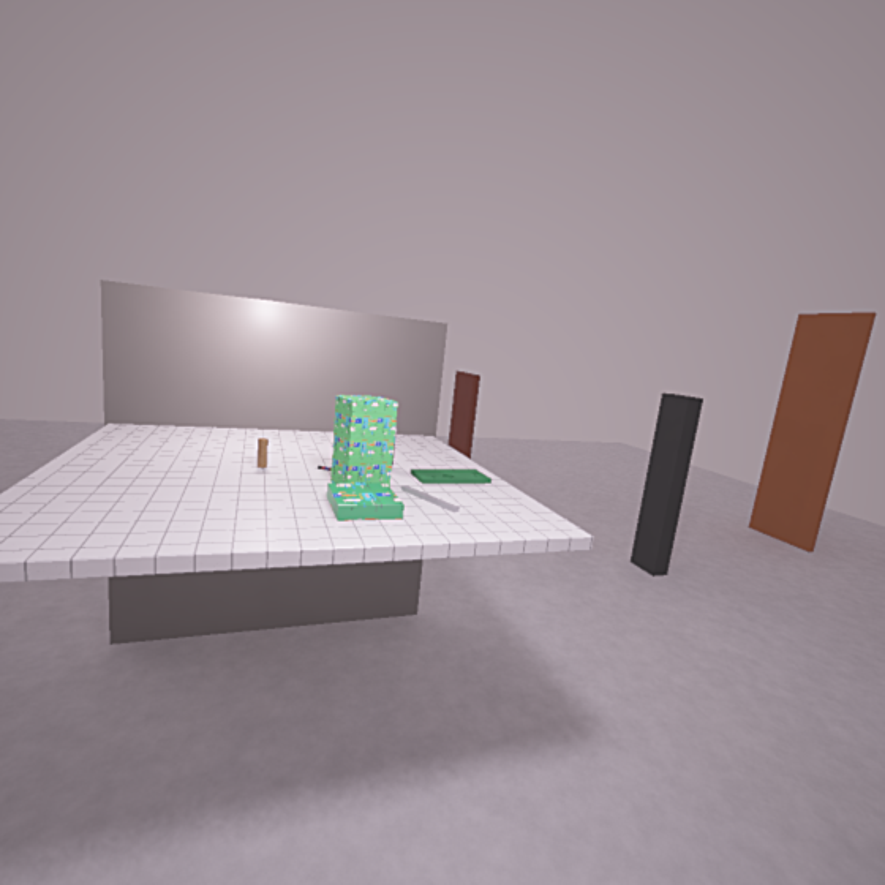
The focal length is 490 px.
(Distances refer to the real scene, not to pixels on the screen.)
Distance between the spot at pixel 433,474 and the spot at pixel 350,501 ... 36.4 centimetres
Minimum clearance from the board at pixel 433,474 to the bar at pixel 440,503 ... 6.6 centimetres
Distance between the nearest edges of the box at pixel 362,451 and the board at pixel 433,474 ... 9.4 centimetres
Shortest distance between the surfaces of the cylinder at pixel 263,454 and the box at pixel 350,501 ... 25.8 centimetres
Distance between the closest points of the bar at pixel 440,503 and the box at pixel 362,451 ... 2.9 centimetres
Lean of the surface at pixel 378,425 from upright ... 0°
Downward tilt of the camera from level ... 11°
